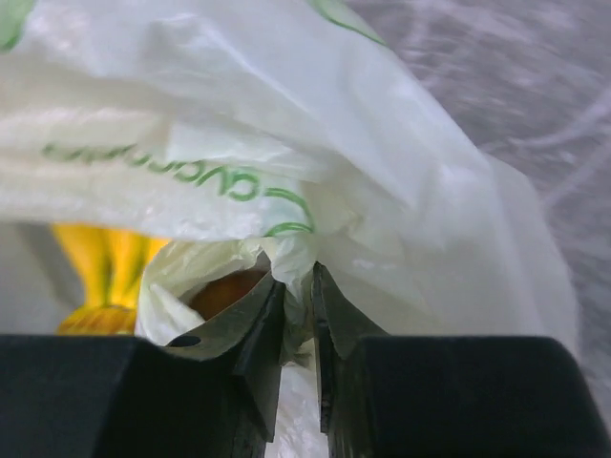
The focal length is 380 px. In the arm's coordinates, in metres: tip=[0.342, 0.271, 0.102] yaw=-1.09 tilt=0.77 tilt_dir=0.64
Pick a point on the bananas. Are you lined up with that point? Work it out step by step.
Bananas: pixel (105, 267)
Going straight down, the gripper lands at: (299, 273)
Offset right in the image ≈ -0.136 m
Offset up in the image ≈ -0.016 m
Image right, in the arm's axes = (cos(yaw), sin(yaw)) = (cos(-1.09), sin(-1.09)) = (0.462, -0.887)
Image up, in the arm's axes = (-sin(yaw), cos(yaw)) = (0.887, 0.462)
Move = offset right × image right + offset up × image up = -0.136 × (0.462, -0.887) + (-0.016) × (0.887, 0.462) = (-0.077, 0.113) m
New position = tip + move = (0.342, 0.271) + (-0.077, 0.113) = (0.265, 0.384) m
Distance to move = √((-0.077)² + 0.113²) = 0.137 m
Lined up (within 0.02 m)? 0.137 ≥ 0.02, so no
